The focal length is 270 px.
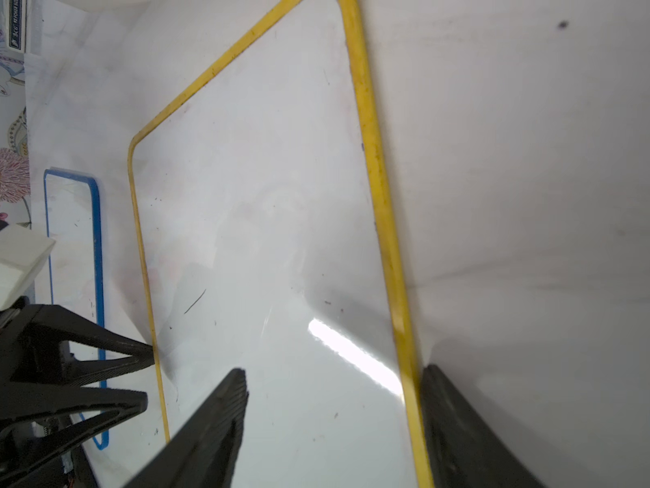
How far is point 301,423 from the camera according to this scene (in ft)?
0.460

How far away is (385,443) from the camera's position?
0.114 m

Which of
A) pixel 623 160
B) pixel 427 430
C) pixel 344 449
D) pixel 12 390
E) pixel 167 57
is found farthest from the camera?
pixel 167 57

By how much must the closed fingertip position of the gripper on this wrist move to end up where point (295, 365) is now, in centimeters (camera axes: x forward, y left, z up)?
(4.2, 1.8, -0.8)

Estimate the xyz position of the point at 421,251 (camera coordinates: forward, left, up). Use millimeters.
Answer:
(97, -35, -2)

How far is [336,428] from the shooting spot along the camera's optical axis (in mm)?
127

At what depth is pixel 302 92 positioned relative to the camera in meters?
0.118

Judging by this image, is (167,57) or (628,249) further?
(167,57)

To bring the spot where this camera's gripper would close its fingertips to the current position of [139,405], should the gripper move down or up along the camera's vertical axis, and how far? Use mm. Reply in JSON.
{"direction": "down", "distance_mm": 52}

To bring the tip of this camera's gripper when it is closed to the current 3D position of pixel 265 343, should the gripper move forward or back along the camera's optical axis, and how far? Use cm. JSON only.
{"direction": "forward", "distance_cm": 5.3}

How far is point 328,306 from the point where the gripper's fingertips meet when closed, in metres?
0.035

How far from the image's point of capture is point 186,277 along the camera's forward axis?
19.1 centimetres

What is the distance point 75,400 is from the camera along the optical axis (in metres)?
0.164

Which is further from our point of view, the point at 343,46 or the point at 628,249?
the point at 343,46

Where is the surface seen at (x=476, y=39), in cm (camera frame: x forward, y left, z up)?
(7.9, -4.6, 5.8)

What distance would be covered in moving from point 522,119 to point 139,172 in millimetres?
250

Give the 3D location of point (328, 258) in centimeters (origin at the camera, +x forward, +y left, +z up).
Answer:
(12.0, -0.1, -0.5)

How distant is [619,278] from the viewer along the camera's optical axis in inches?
2.68

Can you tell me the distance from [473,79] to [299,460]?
173 mm

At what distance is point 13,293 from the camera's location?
138mm

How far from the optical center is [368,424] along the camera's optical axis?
118mm

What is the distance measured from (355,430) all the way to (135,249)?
0.221 m

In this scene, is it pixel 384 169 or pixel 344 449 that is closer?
pixel 384 169

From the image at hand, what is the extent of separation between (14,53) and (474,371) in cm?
75.7

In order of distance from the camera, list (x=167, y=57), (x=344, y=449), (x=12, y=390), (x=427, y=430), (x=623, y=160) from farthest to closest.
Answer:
(x=167, y=57) → (x=12, y=390) → (x=344, y=449) → (x=427, y=430) → (x=623, y=160)

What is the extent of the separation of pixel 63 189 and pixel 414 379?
45.1 centimetres

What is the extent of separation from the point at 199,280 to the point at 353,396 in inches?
4.70
